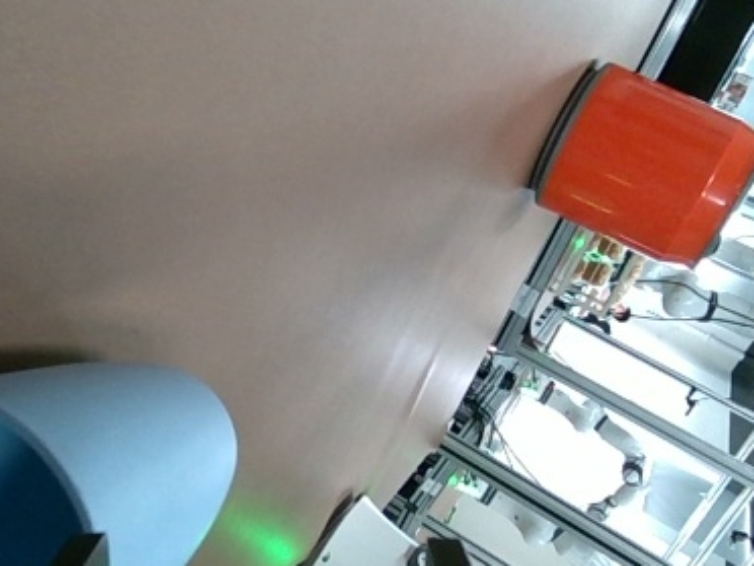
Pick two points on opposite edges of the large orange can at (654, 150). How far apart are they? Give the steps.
True span ≈ 16.7 cm
Edge pixels: (612, 236), (683, 95)
Span in pixels = √((683 − 612)² + (236 − 95)²) = 158 px
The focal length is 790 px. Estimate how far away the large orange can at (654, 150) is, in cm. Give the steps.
Depth = focal length × true span / span in pixels = 790 × 16.7 / 158 = 83.5 cm
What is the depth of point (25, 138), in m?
0.186
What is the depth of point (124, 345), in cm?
27.7
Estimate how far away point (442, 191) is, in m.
0.571
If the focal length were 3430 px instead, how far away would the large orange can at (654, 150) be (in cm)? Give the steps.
Depth = focal length × true span / span in pixels = 3430 × 16.7 / 158 = 362.5 cm
